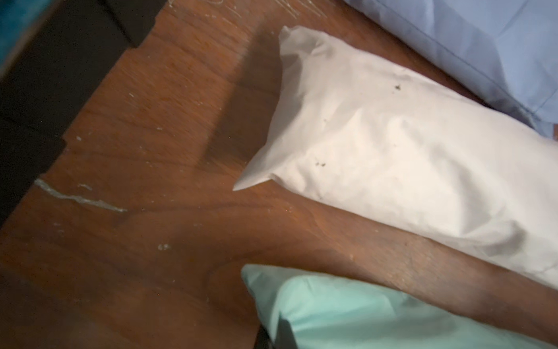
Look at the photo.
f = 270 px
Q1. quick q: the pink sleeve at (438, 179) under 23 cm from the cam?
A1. yes

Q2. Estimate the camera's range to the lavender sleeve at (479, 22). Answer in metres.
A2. 0.133 m

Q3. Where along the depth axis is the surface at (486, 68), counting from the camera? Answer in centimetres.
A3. 14.2 cm

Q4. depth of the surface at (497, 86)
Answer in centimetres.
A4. 14.5 cm

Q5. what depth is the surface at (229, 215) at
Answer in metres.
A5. 0.140 m

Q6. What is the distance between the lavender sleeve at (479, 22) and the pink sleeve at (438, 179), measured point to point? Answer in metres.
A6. 0.080 m

